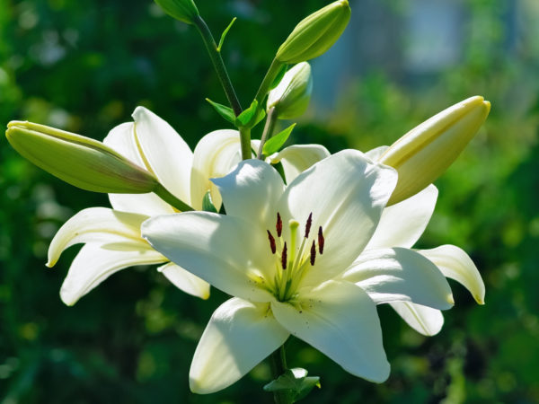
[request] Please tell me the depth of the green stem at (218, 64) as seen from the camera. (in cm) Tell me briefly.
[reply] About 64.9 cm from the camera.
[request] Tell me the distance between the camera and the white petal at (340, 207). (in cm) Tell me briefly.
[reply] Estimated at 61.2 cm.
[request] How far back from the lens is the green bud sheath at (79, 159) in cm? Tell me briefly.
[reply] It's roughly 61.8 cm from the lens.
[request] what is distance of the sunlit petal at (234, 344) to the camera
(in cm) Tell me briefly.
[reply] Depth: 57.9 cm.
